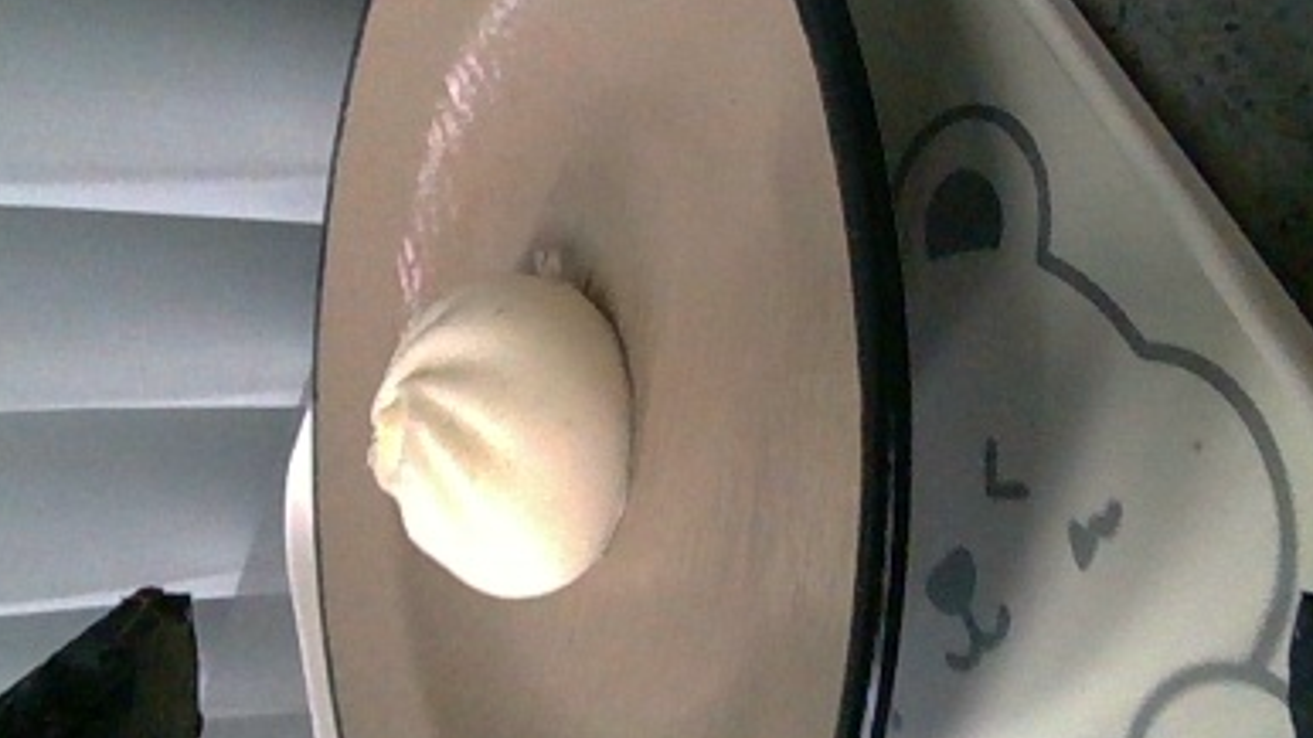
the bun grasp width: 2 in
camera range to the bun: 9 in
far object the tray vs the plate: The plate
